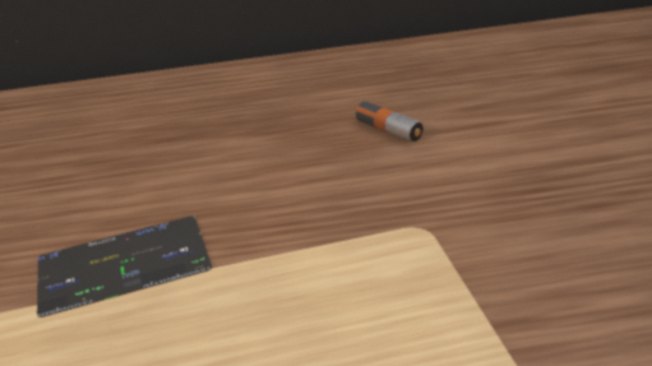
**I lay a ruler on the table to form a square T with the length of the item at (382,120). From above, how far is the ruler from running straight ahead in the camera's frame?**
~49°

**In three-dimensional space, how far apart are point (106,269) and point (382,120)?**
~19.9 cm

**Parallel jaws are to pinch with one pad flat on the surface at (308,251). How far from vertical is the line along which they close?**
~2°

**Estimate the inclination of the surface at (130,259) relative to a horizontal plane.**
~0°

